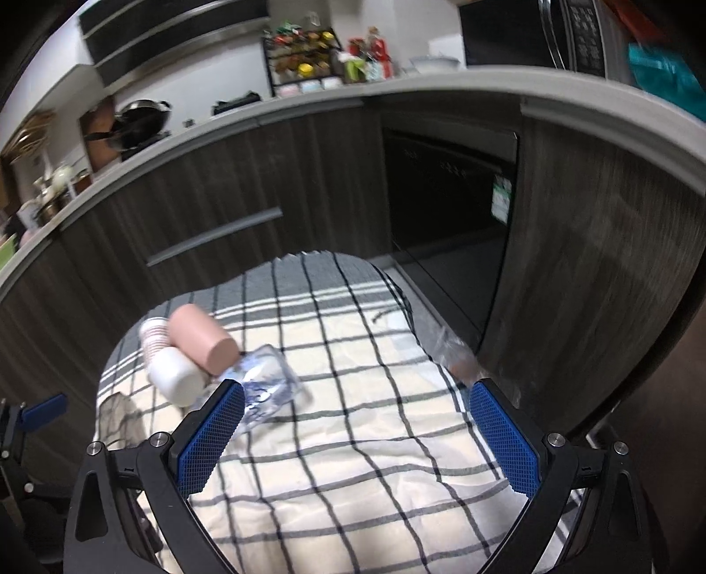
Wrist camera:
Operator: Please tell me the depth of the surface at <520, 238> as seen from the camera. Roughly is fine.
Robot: It's 0.42 meters away.
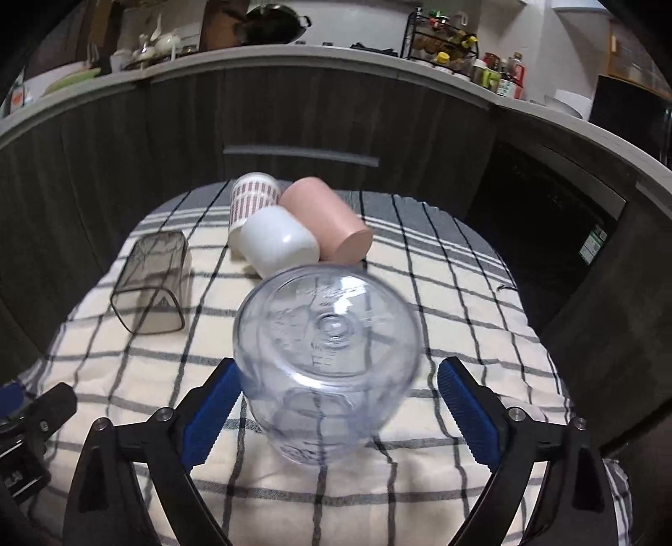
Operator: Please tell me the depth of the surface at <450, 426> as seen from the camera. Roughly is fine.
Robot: It's 0.18 meters away.
